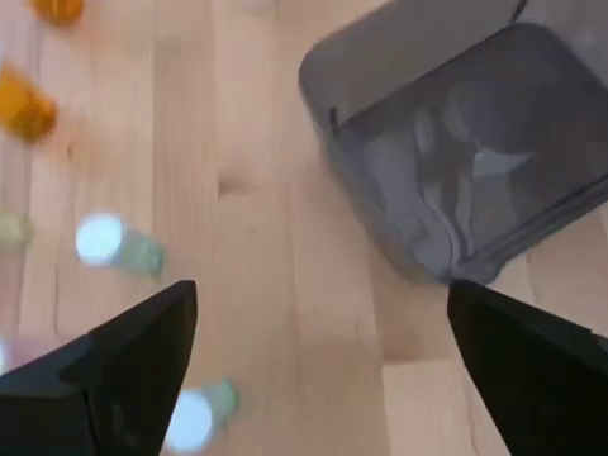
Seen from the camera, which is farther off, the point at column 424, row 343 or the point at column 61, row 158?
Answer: The point at column 61, row 158
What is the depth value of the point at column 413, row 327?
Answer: 25.5 cm
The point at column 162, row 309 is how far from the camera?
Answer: 8.1 cm
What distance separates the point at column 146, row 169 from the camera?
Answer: 28.9 cm
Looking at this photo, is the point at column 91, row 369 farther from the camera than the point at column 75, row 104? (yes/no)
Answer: No
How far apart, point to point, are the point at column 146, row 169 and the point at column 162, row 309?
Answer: 23.3 cm
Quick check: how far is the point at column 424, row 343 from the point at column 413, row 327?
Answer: 1.2 cm
